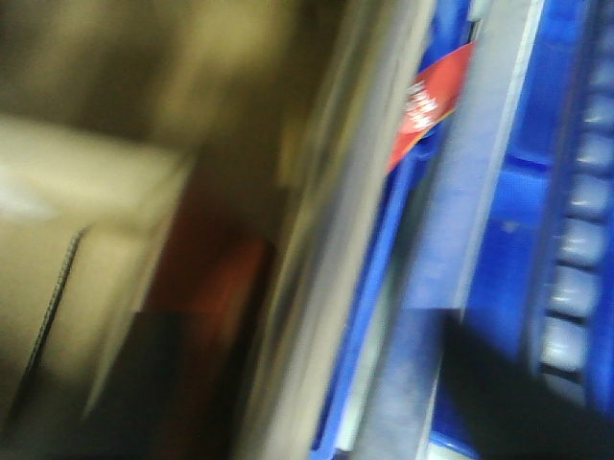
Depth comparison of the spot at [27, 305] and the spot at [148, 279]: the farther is the spot at [27, 305].
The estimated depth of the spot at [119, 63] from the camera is 316 millimeters.
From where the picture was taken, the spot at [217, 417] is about 161 millimeters away.
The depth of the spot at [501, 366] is 94 millimeters.
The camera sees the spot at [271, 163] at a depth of 299 millimeters.
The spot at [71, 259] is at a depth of 264 millimeters.
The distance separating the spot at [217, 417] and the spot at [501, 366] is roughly 103 millimeters.
